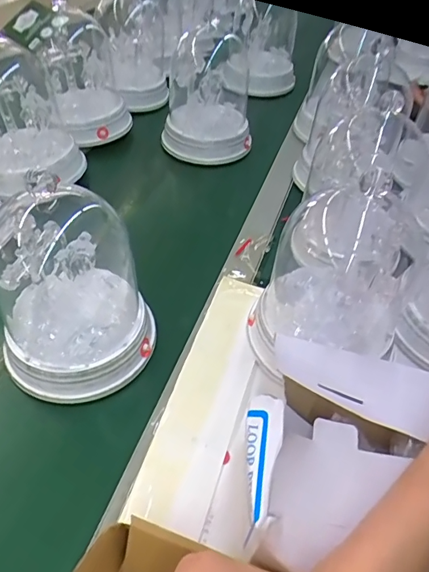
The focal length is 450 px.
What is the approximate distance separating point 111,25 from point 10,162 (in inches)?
12.29

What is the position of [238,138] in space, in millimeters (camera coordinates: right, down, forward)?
(39, -240, 734)

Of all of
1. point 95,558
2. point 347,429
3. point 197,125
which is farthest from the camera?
point 197,125

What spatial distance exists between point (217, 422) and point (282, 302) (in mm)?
147

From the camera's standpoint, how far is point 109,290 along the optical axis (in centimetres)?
47.7

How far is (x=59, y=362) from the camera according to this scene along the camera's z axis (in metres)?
0.422

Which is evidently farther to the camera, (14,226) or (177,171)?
(177,171)

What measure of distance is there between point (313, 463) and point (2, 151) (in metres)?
0.566

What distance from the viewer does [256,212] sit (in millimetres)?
829

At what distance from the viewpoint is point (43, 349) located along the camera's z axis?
1.397 ft

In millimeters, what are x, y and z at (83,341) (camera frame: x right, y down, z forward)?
(-124, 52, 427)

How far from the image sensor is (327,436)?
1.105ft

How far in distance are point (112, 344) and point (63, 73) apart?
20.24 inches

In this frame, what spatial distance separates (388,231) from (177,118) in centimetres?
38.9

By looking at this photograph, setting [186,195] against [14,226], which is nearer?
[14,226]

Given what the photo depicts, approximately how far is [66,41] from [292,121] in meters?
0.399

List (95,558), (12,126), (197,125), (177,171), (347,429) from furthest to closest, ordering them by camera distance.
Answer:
1. (177,171)
2. (197,125)
3. (12,126)
4. (347,429)
5. (95,558)

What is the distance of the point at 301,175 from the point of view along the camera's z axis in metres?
0.673

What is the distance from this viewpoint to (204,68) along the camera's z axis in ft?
2.307

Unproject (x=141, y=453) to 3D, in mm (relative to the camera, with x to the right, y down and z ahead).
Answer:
(-64, 147, 396)

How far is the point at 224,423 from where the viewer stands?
41.6cm

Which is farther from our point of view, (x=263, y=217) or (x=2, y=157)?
(x=263, y=217)

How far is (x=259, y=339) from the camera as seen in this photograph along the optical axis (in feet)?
1.510
